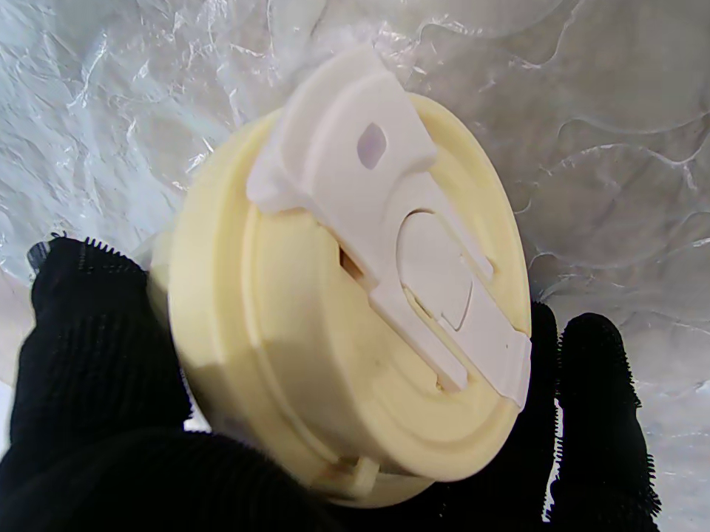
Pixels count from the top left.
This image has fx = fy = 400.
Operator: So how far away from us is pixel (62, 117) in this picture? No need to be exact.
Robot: 17 cm or so.
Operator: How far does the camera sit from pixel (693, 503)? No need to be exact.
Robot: Close to 20 cm.
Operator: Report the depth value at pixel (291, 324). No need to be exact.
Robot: About 6 cm from the camera.
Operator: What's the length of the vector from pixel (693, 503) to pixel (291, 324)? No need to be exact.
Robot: Approximately 27 cm.
